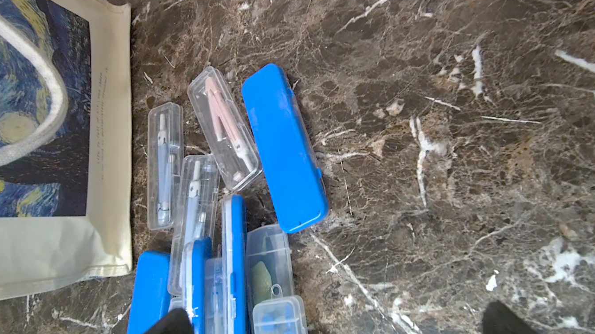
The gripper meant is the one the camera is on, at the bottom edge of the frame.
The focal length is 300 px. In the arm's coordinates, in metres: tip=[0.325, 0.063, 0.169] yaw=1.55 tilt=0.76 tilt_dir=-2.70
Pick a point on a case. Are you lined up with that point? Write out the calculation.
Case: at (166, 115)
Going straight down, the gripper lands at: (414, 260)
Gap right in the picture ≈ -0.286 m
Gap up in the picture ≈ 0.143 m
Picture right, in the arm's axes = (cos(yaw), sin(yaw)) = (cos(1.55), sin(1.55)) = (0.021, 1.000)
Picture up, in the arm's axes = (-sin(yaw), cos(yaw)) = (-1.000, 0.021)
Move = gap right × picture right + gap up × picture up = -0.286 × (0.021, 1.000) + 0.143 × (-1.000, 0.021) = (-0.149, -0.283) m
Target = tip + move = (0.325, 0.063) + (-0.149, -0.283) = (0.176, -0.220) m
Length of the move = √((-0.149)² + (-0.283)²) = 0.320 m
Lined up (within 0.02 m)? 0.320 ≥ 0.02, so no
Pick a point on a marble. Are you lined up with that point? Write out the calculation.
Marble: at (504, 65)
Going straight down, the gripper lands at: (414, 260)
Gap right in the picture ≈ 0.075 m
Gap up in the picture ≈ 0.141 m
Picture right, in the arm's axes = (cos(yaw), sin(yaw)) = (cos(1.55), sin(1.55)) = (0.021, 1.000)
Picture up, in the arm's axes = (-sin(yaw), cos(yaw)) = (-1.000, 0.021)
Move = gap right × picture right + gap up × picture up = 0.075 × (0.021, 1.000) + 0.141 × (-1.000, 0.021) = (-0.139, 0.078) m
Target = tip + move = (0.325, 0.063) + (-0.139, 0.078) = (0.186, 0.141) m
Length of the move = √((-0.139)² + 0.078²) = 0.159 m
Lined up (within 0.02 m)? 0.159 ≥ 0.02, so no
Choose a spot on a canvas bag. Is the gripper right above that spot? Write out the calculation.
Canvas bag: at (21, 88)
Going straight down, the gripper lands at: (414, 260)
Gap right in the picture ≈ -0.344 m
Gap up in the picture ≈ 0.143 m
Picture right, in the arm's axes = (cos(yaw), sin(yaw)) = (cos(1.55), sin(1.55)) = (0.021, 1.000)
Picture up, in the arm's axes = (-sin(yaw), cos(yaw)) = (-1.000, 0.021)
Move = gap right × picture right + gap up × picture up = -0.344 × (0.021, 1.000) + 0.143 × (-1.000, 0.021) = (-0.150, -0.341) m
Target = tip + move = (0.325, 0.063) + (-0.150, -0.341) = (0.175, -0.278) m
Length of the move = √((-0.150)² + (-0.341)²) = 0.373 m
Lined up (within 0.02 m)? 0.373 ≥ 0.02, so no
